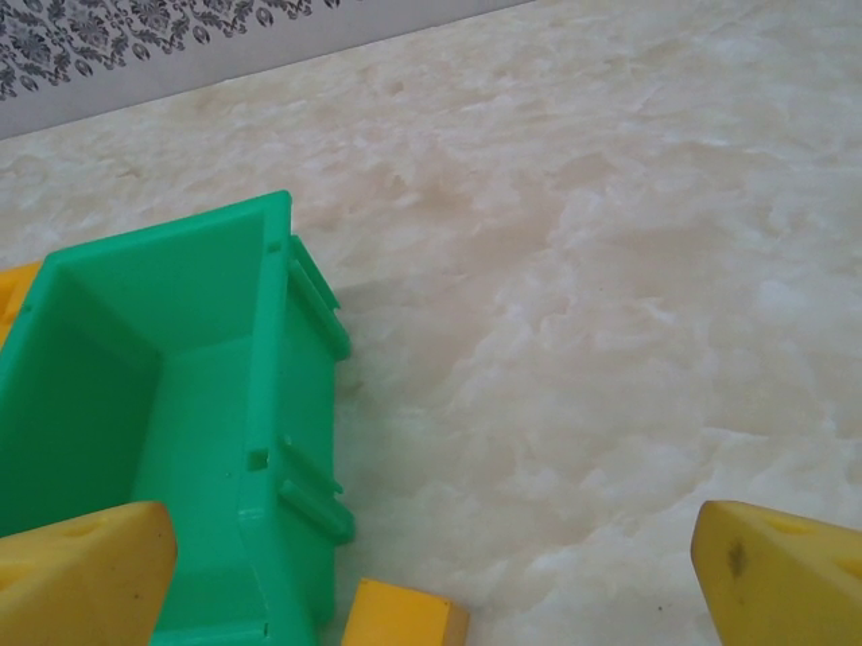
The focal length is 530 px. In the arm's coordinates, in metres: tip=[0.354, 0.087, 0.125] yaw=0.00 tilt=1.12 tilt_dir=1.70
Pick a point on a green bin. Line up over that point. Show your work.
Green bin: at (171, 350)
Going straight down, the gripper lands at: (518, 625)
Offset right in the image: about -0.174 m
Offset up in the image: about 0.137 m
Image right, in the arm's axes = (cos(yaw), sin(yaw)) = (cos(0.00), sin(0.00)) = (1.000, 0.000)
Image up, in the arm's axes = (-sin(yaw), cos(yaw)) = (0.000, 1.000)
Move = offset right * image right + offset up * image up = -0.174 * (1.000, 0.000) + 0.137 * (0.000, 1.000) = (-0.174, 0.137) m
Goal = tip + move = (0.354, 0.087) + (-0.174, 0.137) = (0.180, 0.224) m
Length of the move = sqrt((-0.174)^2 + 0.137^2) = 0.221 m
Lined up already (within 0.02 m)? 0.221 >= 0.02, so no
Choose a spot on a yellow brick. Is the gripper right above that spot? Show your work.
Yellow brick: at (391, 615)
Going straight down, the gripper lands at: (518, 625)
Offset right in the image: about -0.035 m
Offset up in the image: about 0.000 m
Image right, in the arm's axes = (cos(yaw), sin(yaw)) = (cos(0.00), sin(0.00)) = (1.000, 0.000)
Image up, in the arm's axes = (-sin(yaw), cos(yaw)) = (0.000, 1.000)
Move = offset right * image right + offset up * image up = -0.035 * (1.000, 0.000) + 0.000 * (0.000, 1.000) = (-0.035, 0.000) m
Goal = tip + move = (0.354, 0.087) + (-0.035, 0.000) = (0.319, 0.087) m
Length of the move = sqrt((-0.035)^2 + 0.000^2) = 0.035 m
Lined up (within 0.02 m)? 0.035 >= 0.02, so no
